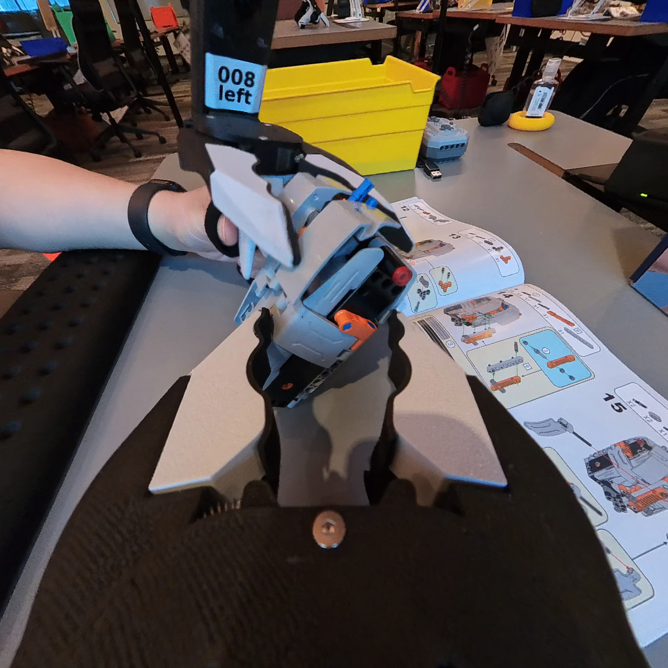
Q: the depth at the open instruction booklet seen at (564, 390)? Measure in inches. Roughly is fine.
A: Maybe 7 inches.
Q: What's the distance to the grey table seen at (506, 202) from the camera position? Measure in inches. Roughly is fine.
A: Roughly 13 inches from the viewpoint.
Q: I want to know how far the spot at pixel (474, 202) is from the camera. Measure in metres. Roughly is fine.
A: It's 0.34 metres away.
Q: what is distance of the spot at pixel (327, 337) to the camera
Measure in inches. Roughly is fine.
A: Around 5 inches.
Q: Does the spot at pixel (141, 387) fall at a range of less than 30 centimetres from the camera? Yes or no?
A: Yes
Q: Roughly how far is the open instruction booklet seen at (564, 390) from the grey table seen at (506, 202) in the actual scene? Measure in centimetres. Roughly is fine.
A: Estimated: 26 centimetres.
